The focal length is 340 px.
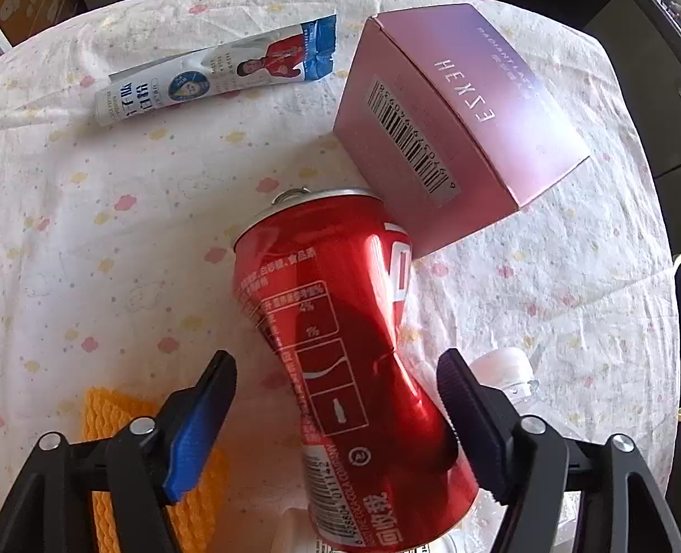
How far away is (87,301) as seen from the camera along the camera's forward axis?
126 millimetres

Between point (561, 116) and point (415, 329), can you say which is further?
point (415, 329)

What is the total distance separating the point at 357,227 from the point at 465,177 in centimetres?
3.9

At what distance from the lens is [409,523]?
73 millimetres

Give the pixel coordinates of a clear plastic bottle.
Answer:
[507,378]

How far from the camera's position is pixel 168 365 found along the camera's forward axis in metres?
0.130

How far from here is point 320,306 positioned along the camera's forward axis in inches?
3.13

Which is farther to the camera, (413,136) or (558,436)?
(413,136)

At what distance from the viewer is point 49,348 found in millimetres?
117

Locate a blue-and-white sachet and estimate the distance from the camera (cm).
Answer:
[218,71], 13.0 cm

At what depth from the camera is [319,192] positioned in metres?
0.093

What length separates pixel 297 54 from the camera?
0.141 meters

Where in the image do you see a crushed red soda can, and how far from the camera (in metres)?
[340, 344], 0.078 metres

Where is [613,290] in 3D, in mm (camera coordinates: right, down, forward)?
(192, 11, 185)

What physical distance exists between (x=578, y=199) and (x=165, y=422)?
254mm

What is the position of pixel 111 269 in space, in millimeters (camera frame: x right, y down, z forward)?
(-103, -3, 130)

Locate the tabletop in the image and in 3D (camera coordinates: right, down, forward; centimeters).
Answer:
(57, 250), at (-13.7, -1.2, 12.4)

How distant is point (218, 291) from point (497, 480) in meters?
0.123

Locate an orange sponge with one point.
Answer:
(190, 521)

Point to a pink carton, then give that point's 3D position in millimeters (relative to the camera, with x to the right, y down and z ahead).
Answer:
[453, 122], at (33, -44, 88)

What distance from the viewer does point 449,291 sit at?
15.9cm

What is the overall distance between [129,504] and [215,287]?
10.2 centimetres

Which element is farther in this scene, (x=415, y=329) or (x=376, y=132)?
(x=415, y=329)
